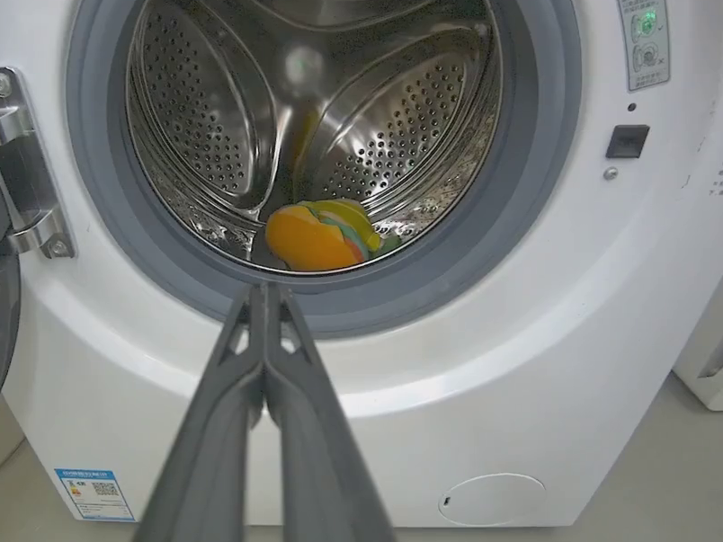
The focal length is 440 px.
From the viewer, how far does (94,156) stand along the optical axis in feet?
0.922

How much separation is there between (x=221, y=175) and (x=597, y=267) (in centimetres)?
52.8

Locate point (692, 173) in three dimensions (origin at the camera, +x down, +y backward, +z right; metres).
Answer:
(-0.064, -0.326, 0.212)

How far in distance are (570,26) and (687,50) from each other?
0.247 ft

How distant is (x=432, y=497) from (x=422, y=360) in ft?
0.641

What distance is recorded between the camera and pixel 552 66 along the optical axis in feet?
0.957

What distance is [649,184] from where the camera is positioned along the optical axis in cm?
34.7

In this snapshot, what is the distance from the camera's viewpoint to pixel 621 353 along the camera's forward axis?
1.342 feet

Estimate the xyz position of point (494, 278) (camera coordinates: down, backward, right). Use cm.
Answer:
(0.6, -38.0, 10.2)

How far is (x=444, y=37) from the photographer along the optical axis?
2.067 feet

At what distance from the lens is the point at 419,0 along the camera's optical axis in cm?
59.5

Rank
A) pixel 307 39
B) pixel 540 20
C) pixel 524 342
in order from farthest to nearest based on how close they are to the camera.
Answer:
pixel 307 39, pixel 524 342, pixel 540 20

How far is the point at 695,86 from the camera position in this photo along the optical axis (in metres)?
0.305

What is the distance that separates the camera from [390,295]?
389 millimetres

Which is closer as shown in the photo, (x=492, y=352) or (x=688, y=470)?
(x=492, y=352)

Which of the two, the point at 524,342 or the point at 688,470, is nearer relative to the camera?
the point at 524,342

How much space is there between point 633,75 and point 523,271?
14.9cm

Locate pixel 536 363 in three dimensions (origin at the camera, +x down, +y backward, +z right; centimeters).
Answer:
(7.8, -40.4, 14.3)

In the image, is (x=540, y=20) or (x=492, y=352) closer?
(x=540, y=20)

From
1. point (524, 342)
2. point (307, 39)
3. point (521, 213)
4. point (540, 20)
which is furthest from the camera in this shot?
point (307, 39)

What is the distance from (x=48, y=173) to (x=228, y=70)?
391mm

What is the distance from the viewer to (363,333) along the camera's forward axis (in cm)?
39.5

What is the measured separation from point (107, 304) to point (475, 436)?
14.41 inches
